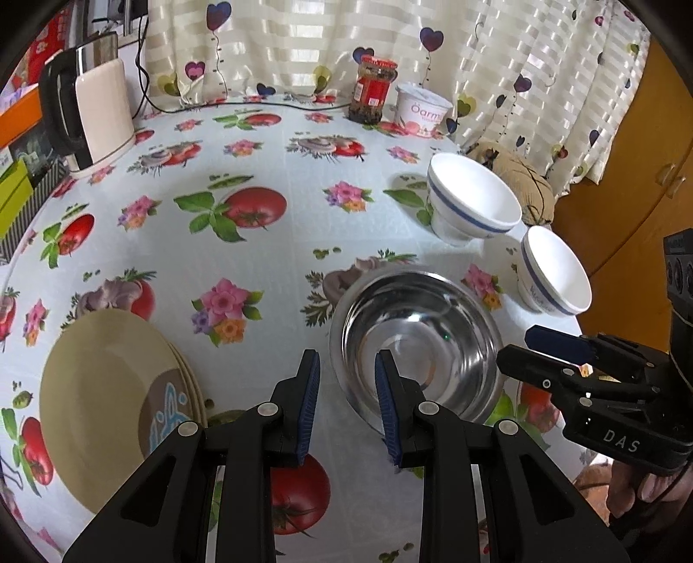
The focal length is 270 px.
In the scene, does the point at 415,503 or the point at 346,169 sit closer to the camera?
the point at 415,503

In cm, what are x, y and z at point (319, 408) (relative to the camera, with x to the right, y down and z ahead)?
(-1.6, 7.9, 16.6)

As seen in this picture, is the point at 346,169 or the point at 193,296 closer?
the point at 193,296

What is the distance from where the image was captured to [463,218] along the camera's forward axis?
0.22m

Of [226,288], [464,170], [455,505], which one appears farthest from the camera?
[464,170]

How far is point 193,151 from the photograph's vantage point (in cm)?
29.9

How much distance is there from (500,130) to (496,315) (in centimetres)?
71.9

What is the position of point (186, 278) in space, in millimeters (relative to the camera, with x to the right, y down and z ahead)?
(-134, -10, 197)

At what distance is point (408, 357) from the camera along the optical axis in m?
0.20

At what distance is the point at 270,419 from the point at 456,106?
65.2 centimetres

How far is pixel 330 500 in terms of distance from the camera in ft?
0.43

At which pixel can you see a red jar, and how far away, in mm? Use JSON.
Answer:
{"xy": [375, 89], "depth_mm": 364}

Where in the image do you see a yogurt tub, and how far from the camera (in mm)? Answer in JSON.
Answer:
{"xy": [422, 111], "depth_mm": 393}

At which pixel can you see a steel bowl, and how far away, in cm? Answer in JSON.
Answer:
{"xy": [418, 342], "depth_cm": 20.4}

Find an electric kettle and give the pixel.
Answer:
(98, 113)

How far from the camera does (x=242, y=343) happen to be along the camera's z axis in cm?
17.9

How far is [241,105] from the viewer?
1.370 feet

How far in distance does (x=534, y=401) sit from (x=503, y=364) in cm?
11.7

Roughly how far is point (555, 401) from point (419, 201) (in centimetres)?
27.3

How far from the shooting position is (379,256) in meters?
0.25

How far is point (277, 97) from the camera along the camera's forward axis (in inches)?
17.86
